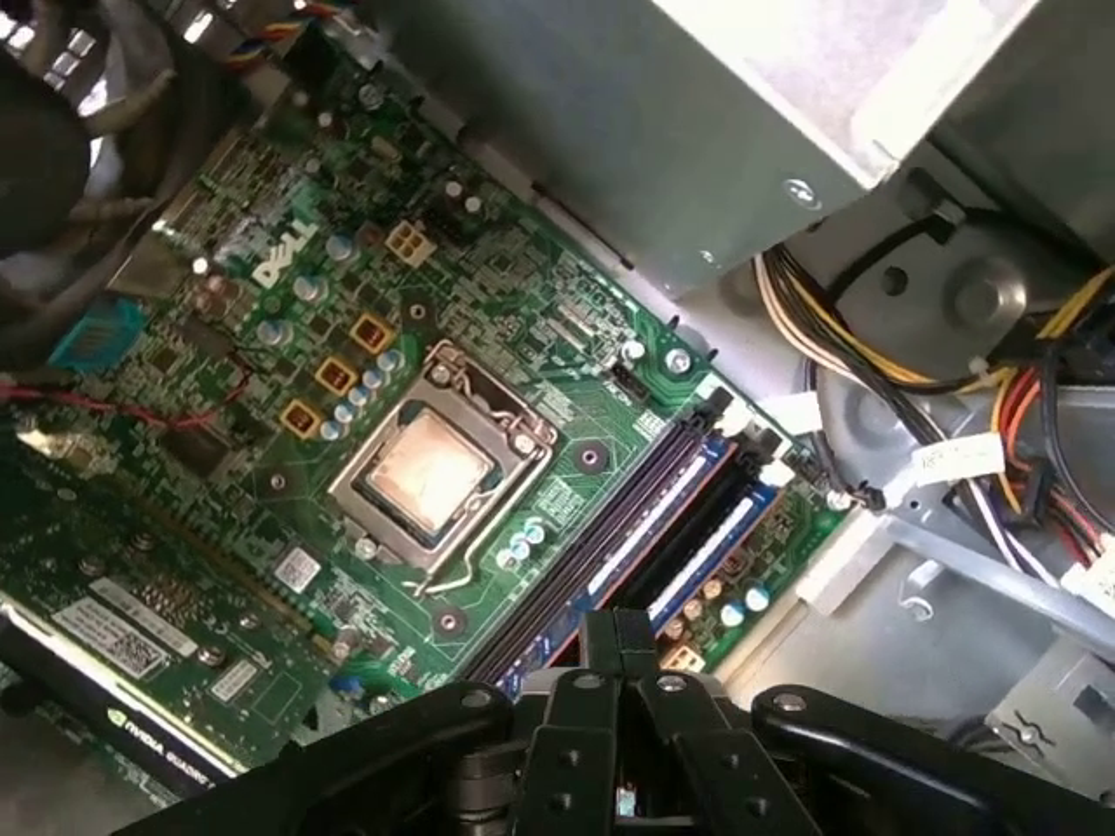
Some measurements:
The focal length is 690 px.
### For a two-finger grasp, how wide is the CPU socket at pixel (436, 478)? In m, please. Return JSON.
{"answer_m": 0.050}

